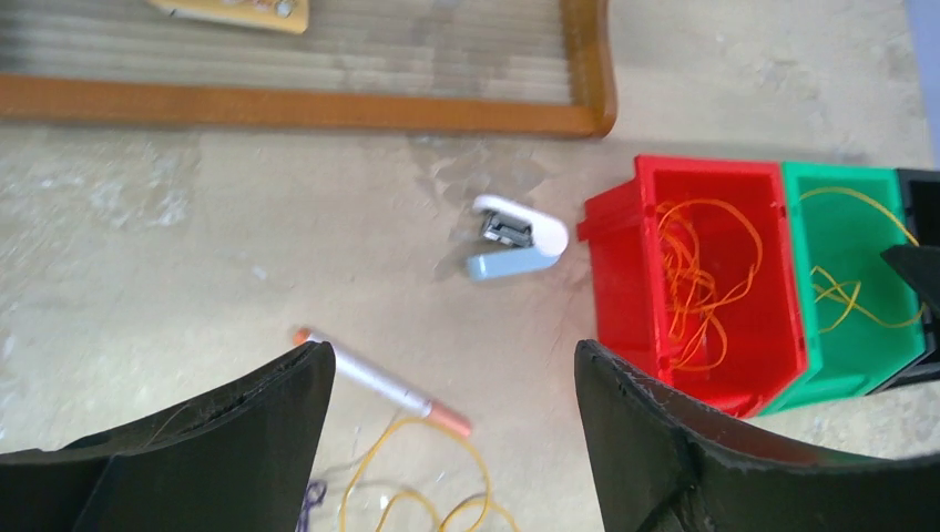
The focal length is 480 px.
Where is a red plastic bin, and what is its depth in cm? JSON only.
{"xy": [738, 387], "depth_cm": 34.8}
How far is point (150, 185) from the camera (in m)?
0.265
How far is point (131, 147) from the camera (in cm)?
26.4
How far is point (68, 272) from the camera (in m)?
0.248
